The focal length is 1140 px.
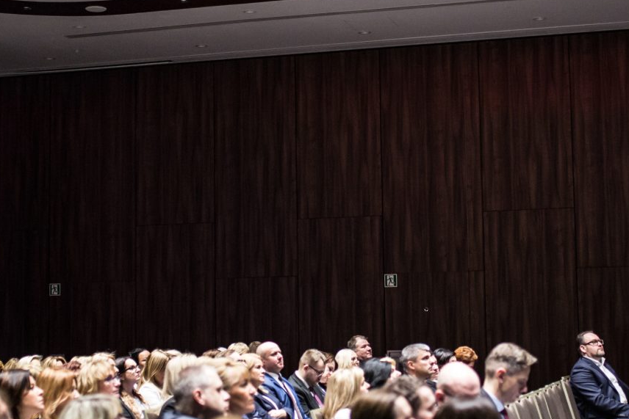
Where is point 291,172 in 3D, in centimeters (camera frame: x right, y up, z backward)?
(-28, 45, -1389)

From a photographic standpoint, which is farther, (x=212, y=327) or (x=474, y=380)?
(x=212, y=327)

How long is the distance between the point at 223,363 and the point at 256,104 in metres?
8.49

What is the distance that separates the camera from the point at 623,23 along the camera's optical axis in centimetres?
1266

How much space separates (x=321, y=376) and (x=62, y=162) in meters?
6.07

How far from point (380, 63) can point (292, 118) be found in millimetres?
1272

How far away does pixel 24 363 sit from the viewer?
30.0 ft

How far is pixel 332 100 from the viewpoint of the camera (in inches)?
544

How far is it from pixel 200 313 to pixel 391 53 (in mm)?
3939

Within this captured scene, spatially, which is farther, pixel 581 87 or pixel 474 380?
pixel 581 87

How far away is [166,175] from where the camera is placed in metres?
14.3

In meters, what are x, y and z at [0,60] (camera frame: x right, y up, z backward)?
(-3.84, 1.83, -14.14)

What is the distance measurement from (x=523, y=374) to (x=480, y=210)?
23.7ft

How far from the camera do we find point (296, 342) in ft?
44.7

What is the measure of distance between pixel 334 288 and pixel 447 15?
3534 mm

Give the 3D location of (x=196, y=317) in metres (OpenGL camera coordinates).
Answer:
(-1.44, -1.32, -14.03)

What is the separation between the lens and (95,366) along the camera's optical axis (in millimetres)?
6226

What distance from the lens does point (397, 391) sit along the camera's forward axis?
3882 millimetres

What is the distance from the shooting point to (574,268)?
42.0 feet

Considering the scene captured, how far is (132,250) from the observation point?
1438cm

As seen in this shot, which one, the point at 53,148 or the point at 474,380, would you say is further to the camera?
the point at 53,148
